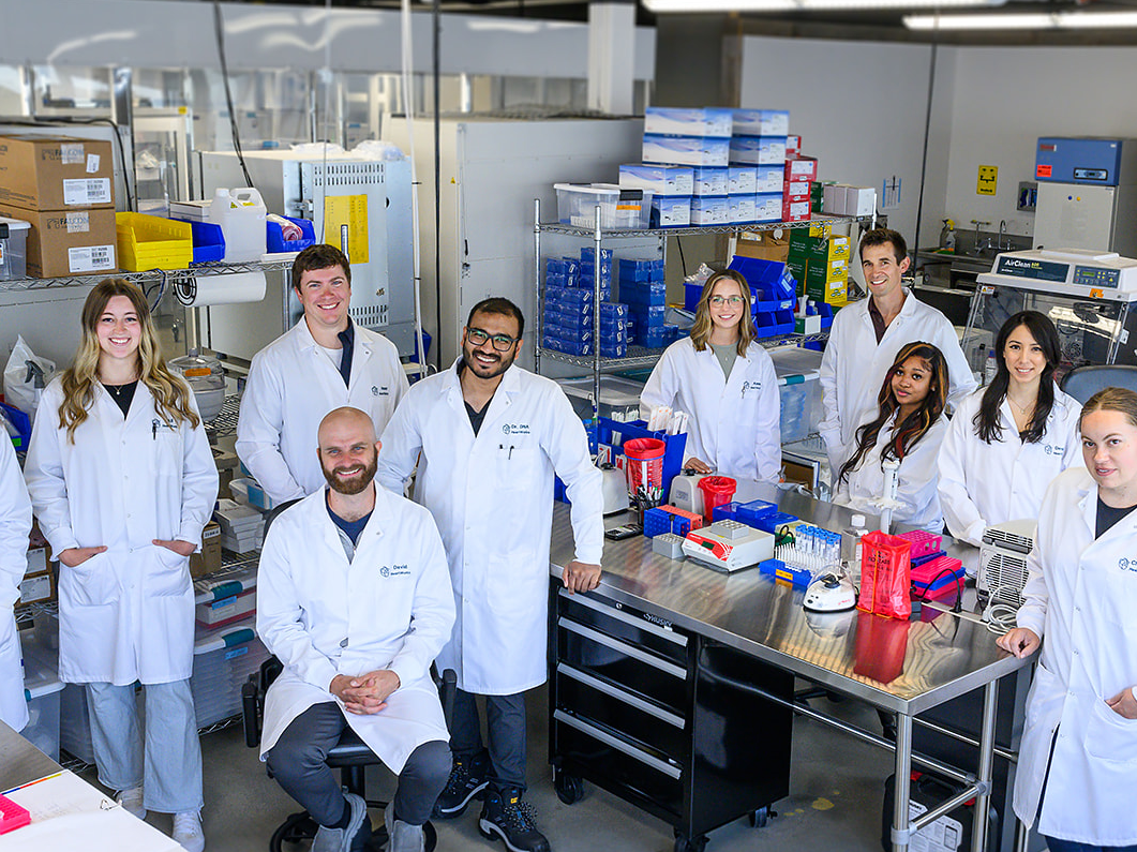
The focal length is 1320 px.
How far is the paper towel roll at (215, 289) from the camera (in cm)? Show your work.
Edges: (175, 293), (266, 285)
Physical span ~ 33.0 cm
Apparent span = sqrt((266 - 175)**2 + (293 - 285)**2) = 91 px
Depth = focal length * physical span / apparent span = 1320 * 33.0 / 91 = 478.7 cm
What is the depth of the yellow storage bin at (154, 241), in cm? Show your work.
Edges: (117, 242), (192, 242)
Physical span ~ 24.7 cm
Apparent span = 192 - 117 = 75 px
Depth = focal length * physical span / apparent span = 1320 * 24.7 / 75 = 434.7 cm
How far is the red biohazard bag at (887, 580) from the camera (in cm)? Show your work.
Edges: (889, 534), (884, 616)
Physical span ~ 22.3 cm
Apparent span = sqrt((889 - 884)**2 + (616 - 534)**2) = 82 px
Depth = focal length * physical span / apparent span = 1320 * 22.3 / 82 = 359.0 cm
